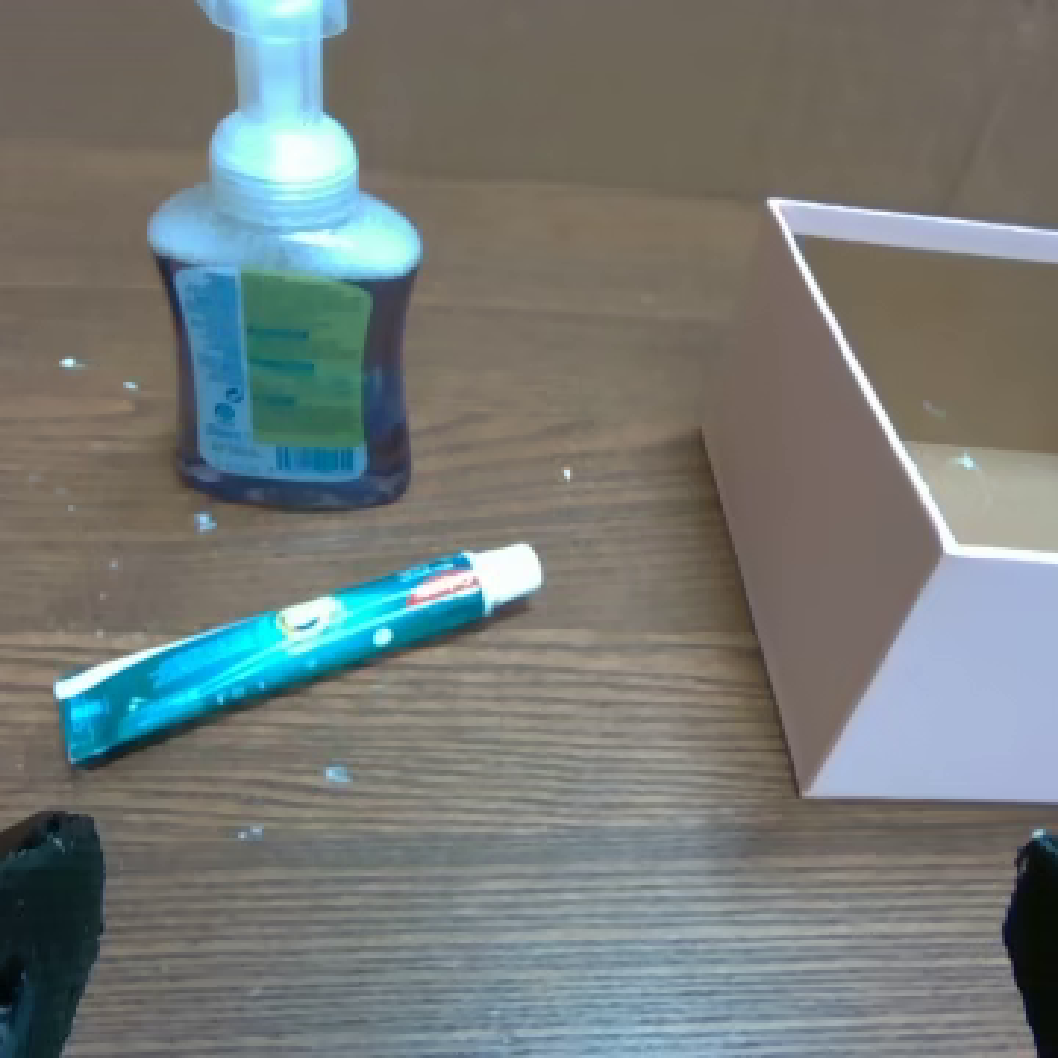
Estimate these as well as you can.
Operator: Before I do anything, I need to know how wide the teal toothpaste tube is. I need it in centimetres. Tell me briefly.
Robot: About 2.2 cm.
